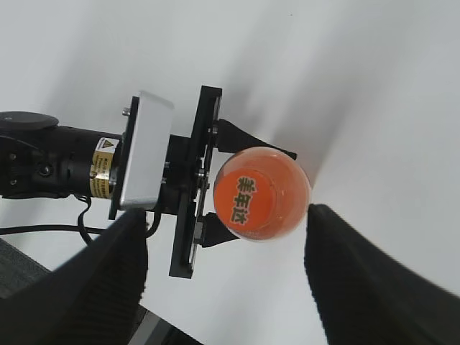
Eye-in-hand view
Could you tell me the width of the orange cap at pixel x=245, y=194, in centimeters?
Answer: 3.0 centimeters
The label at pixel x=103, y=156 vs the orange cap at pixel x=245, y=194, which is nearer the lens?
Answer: the orange cap
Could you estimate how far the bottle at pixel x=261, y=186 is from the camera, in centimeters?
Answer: 16.3 centimeters
